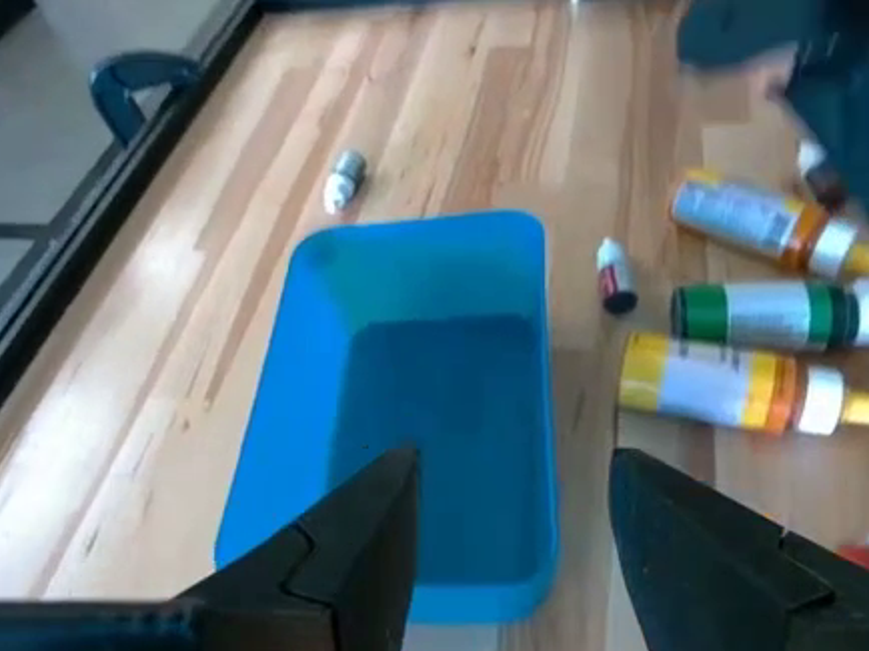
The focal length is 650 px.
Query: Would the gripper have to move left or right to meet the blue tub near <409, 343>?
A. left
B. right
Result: A.
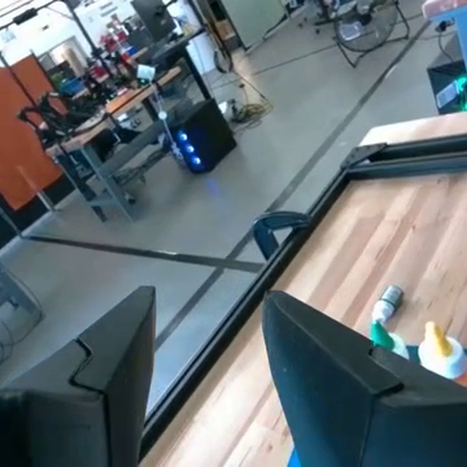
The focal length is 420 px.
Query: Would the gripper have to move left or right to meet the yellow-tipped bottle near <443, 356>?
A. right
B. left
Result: A.
